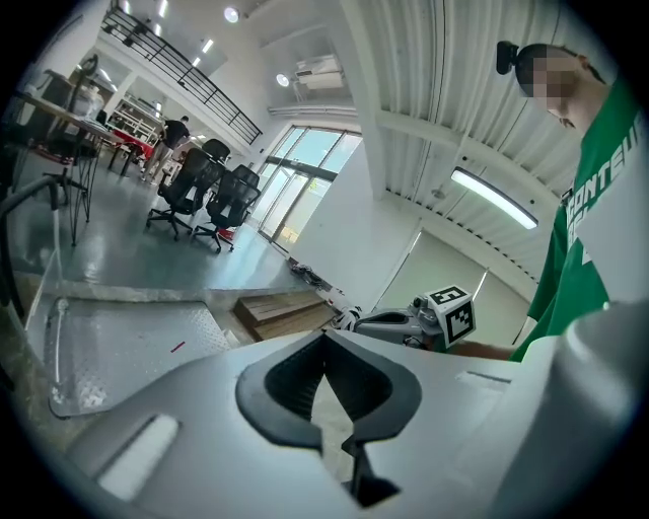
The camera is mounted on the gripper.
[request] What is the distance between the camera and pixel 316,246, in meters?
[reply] Looks like 3.607 m.
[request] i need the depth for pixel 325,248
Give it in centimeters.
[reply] Approximately 352.3 cm.
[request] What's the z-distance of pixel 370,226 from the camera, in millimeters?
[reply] About 3226 mm from the camera.
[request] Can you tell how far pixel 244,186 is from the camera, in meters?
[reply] 1.594 m or so.
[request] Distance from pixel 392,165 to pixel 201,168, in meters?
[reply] I get 2.736 m.
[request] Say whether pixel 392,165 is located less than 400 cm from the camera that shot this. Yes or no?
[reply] yes
